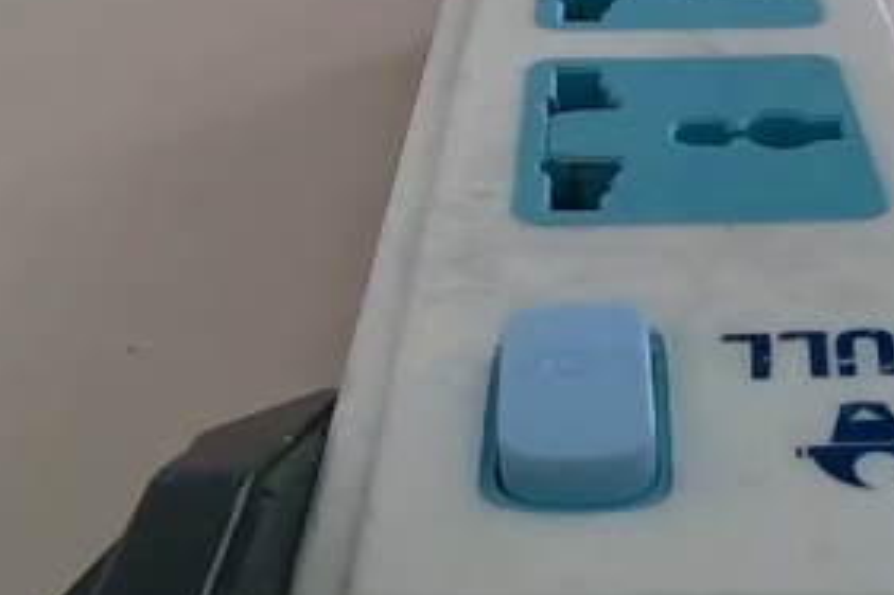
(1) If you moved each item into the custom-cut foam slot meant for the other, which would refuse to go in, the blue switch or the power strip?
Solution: the power strip
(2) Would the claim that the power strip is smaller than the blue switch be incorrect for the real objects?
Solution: yes
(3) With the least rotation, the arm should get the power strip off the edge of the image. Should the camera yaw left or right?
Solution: left
